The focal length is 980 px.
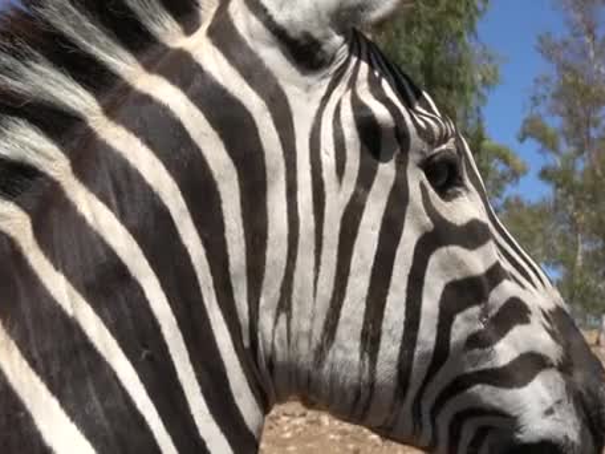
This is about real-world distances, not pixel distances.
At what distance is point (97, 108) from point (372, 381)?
69 centimetres

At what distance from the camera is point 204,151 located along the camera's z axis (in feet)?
5.59

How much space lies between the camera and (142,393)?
1569mm

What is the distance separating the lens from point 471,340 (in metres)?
1.81

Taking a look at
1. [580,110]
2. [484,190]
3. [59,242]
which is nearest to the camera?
[59,242]

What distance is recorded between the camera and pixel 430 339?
1789 millimetres

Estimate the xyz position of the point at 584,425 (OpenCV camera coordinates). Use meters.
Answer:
(0.54, 0.38, 1.87)

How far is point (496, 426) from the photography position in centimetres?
184

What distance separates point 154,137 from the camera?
5.53 feet

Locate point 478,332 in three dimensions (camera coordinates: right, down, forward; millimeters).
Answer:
(325, 195, 1816)

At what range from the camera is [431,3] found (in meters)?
12.9

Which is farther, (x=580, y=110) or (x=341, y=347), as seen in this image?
(x=580, y=110)

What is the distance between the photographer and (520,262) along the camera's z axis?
1913mm

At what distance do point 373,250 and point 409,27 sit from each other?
46.2ft

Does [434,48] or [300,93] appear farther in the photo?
[434,48]

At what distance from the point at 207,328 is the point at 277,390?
0.72ft

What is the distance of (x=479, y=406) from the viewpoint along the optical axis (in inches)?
72.2

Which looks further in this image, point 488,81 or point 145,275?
point 488,81

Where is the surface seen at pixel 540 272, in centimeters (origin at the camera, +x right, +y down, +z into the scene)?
(48, 9, 197)

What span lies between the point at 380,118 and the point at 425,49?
1502 centimetres

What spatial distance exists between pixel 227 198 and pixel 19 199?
1.14 ft

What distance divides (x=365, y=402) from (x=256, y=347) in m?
0.23

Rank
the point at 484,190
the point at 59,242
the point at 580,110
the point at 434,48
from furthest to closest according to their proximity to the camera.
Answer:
1. the point at 580,110
2. the point at 434,48
3. the point at 484,190
4. the point at 59,242
